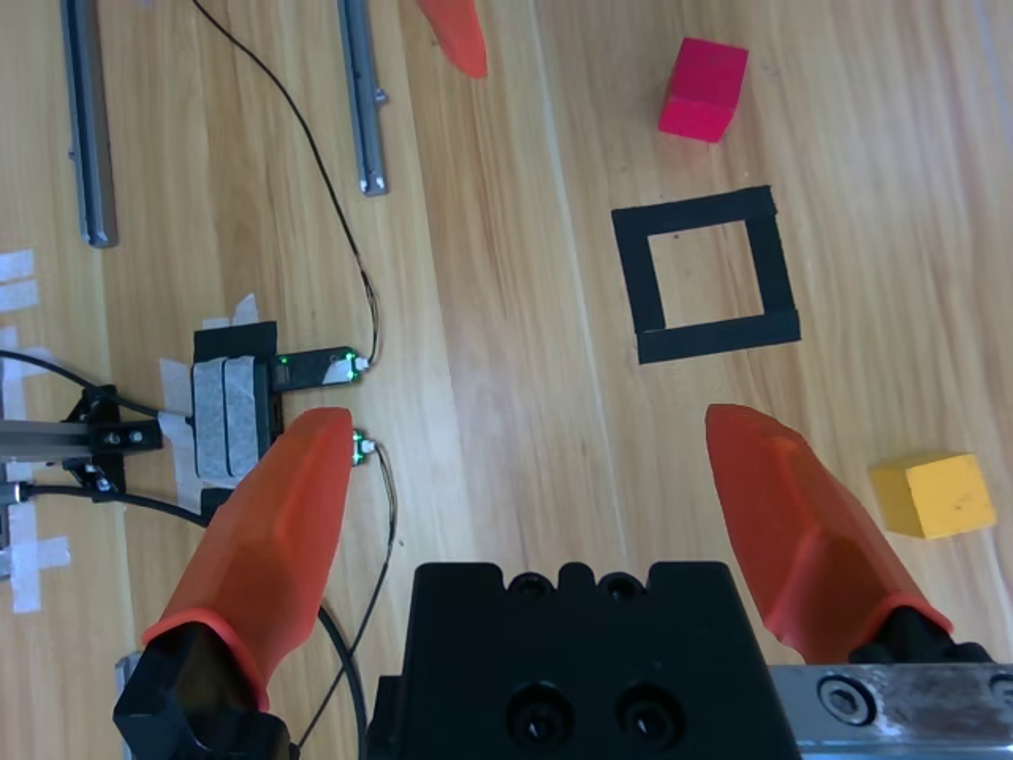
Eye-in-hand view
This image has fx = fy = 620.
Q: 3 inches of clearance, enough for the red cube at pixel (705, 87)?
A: Yep
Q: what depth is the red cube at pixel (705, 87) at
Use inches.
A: 14.3 inches
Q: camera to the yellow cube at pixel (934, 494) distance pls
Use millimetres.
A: 336 millimetres
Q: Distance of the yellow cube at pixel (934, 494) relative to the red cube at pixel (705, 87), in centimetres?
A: 26.5 centimetres
